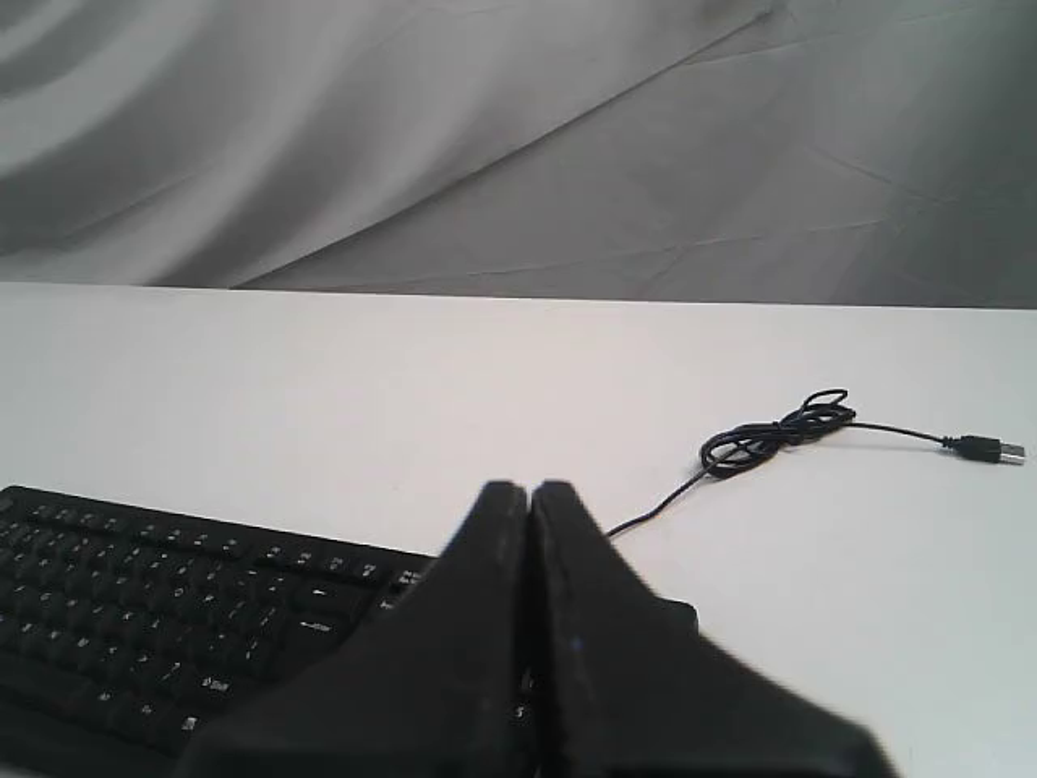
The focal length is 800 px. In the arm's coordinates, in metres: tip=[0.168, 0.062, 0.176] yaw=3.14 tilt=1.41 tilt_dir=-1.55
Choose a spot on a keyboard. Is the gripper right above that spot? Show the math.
Keyboard: at (146, 602)
Going straight down, the gripper lands: below the picture
Error right in the picture ≈ -0.200 m
Error up in the picture ≈ 0.193 m
Picture right, in the arm's axes = (cos(yaw), sin(yaw)) = (cos(3.14), sin(3.14)) = (-1.000, 0.002)
Picture up, in the arm's axes = (-sin(yaw), cos(yaw)) = (-0.002, -1.000)
Move = error right · picture right + error up · picture up = -0.200 · (-1.000, 0.002) + 0.193 · (-0.002, -1.000) = (0.200, -0.193) m
Goal = tip + move = (0.168, 0.062) + (0.200, -0.193) = (0.368, -0.131) m
Length of the move = √(0.200² + (-0.193)²) = 0.278 m
Lined up (within 0.02 m)? 0.278 ≥ 0.02, so no
